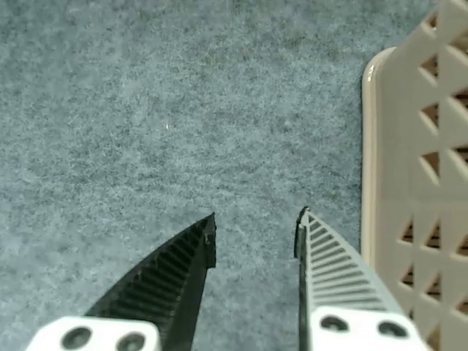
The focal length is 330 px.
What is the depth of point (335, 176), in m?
0.15
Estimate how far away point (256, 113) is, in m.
0.15
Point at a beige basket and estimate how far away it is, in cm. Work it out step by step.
Location: (414, 83)
Endpoints: (414, 31), (414, 319)
Apparent span = 319 − 31 = 288 px
Physical span ≈ 9.7 cm
Distance from the camera = focal length × physical span ÷ apparent span = 330 × 9.7 ÷ 288 = 11.1 cm
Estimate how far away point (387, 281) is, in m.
0.13
